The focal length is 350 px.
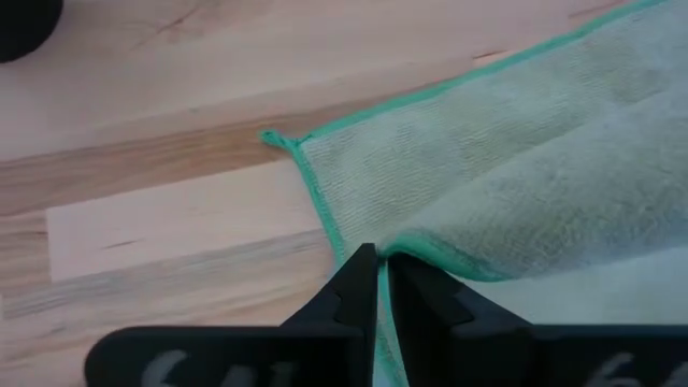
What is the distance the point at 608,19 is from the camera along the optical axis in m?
0.207

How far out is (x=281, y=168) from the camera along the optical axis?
20.6cm

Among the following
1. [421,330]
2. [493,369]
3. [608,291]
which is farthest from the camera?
[608,291]

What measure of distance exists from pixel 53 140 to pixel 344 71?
7.38 inches

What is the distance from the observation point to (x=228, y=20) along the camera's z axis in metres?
0.220

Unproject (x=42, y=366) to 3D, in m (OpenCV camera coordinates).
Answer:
(-0.176, 0.098, 0.199)

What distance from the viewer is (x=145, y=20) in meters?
0.223

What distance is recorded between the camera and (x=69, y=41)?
0.224 metres

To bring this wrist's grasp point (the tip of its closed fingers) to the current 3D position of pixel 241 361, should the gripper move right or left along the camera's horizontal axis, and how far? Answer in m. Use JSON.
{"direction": "left", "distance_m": 0.021}

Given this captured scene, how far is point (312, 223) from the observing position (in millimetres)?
201

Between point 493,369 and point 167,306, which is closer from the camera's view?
point 493,369

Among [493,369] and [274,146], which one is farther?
[274,146]

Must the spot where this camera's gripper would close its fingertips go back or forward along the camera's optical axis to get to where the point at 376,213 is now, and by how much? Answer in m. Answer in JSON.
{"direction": "forward", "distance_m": 0.086}

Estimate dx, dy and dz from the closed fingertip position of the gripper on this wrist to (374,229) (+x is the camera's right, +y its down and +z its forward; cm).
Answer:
(0.5, -0.1, 8.5)

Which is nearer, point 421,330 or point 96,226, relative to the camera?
point 421,330

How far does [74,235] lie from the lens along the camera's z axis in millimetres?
208

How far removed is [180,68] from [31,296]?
163 mm

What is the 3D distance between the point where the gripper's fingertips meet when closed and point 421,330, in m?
0.040

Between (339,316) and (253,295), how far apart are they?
0.150 m

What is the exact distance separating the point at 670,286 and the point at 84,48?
0.375 meters

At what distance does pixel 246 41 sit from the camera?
21.7 centimetres

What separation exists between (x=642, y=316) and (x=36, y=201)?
0.355m

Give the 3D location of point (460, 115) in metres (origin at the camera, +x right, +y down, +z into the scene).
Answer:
(0.066, -0.048, 0.204)

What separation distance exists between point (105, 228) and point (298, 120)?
132 mm

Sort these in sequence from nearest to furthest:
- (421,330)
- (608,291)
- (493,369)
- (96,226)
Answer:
(493,369) < (421,330) < (608,291) < (96,226)

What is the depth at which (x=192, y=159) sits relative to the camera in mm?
210

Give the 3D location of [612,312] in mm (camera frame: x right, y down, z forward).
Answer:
(142, 62, 184)
